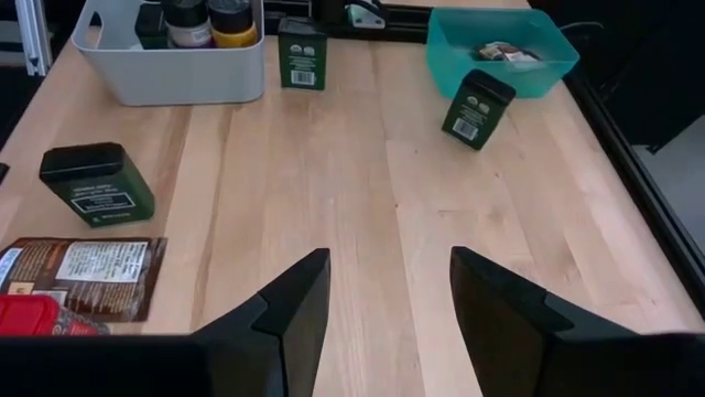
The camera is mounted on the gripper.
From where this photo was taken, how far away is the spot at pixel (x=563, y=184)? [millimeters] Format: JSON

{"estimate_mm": 432}

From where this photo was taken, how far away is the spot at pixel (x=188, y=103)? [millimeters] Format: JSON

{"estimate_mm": 432}

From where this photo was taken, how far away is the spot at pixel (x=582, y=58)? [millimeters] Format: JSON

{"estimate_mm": 1280}

